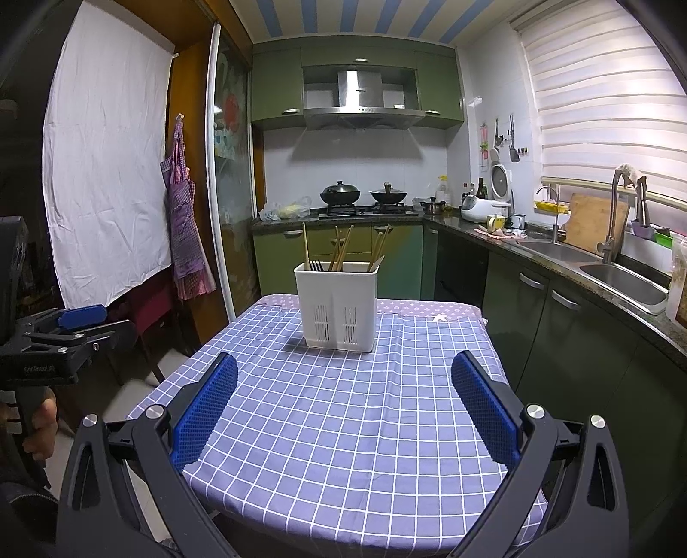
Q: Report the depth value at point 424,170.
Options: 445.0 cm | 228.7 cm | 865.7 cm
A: 228.7 cm
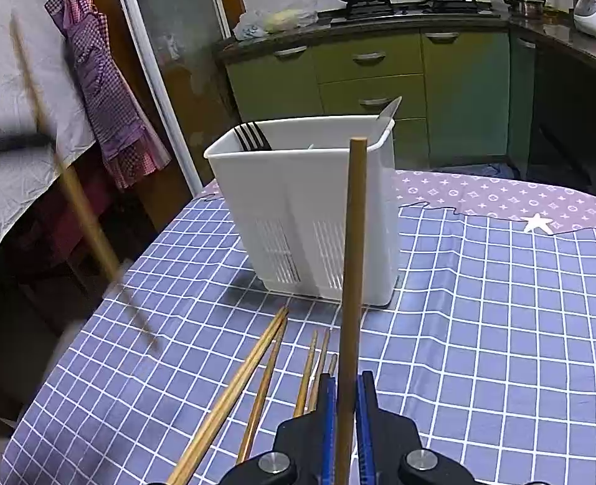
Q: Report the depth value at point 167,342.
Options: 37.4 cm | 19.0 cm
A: 37.4 cm
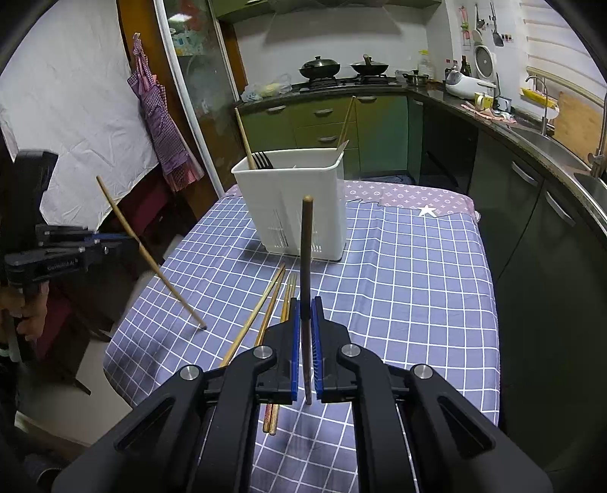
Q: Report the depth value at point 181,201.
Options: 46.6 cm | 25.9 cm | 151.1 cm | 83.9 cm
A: 151.1 cm
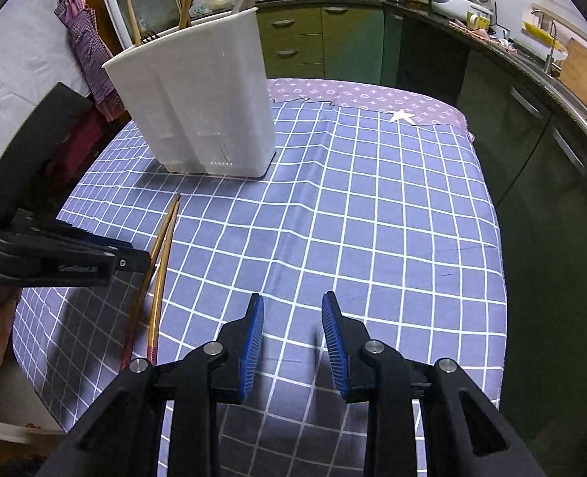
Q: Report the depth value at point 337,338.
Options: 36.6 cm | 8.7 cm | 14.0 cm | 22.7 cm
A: 8.7 cm
